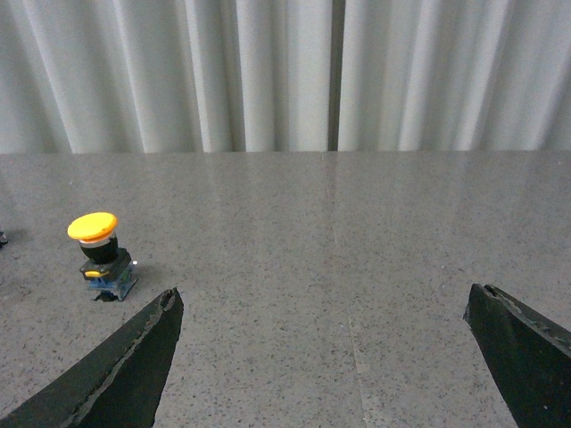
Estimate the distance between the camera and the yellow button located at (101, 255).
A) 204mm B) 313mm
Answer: B)
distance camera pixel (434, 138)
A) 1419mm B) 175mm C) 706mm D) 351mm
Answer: C)
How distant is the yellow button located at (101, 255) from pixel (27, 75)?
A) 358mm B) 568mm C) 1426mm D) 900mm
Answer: B)
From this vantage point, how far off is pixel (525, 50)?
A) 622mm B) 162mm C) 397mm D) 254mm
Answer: A)
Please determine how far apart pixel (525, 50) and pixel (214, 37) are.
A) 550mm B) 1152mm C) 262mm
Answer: A)
